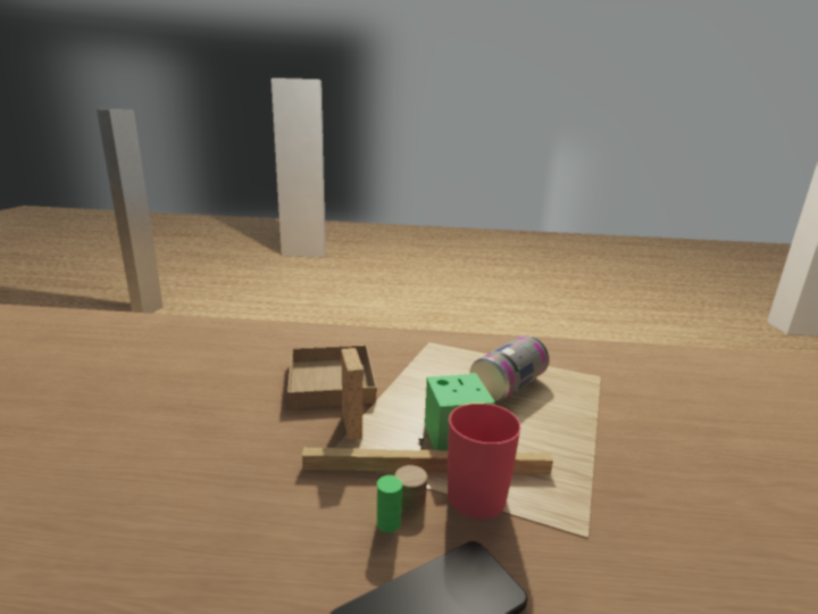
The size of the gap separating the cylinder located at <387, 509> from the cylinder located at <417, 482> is 1 cm.
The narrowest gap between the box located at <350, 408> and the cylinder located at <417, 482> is 10 cm.
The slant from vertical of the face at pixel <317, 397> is 0°.
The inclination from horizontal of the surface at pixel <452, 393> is 1°.
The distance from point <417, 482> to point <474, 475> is 6 cm.
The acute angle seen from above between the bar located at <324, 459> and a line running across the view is 1°.
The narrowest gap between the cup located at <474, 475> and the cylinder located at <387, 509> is 5 cm.
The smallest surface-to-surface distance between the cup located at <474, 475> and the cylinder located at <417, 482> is 2 cm.
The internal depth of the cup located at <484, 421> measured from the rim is 8 cm.
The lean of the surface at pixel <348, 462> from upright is 1°.
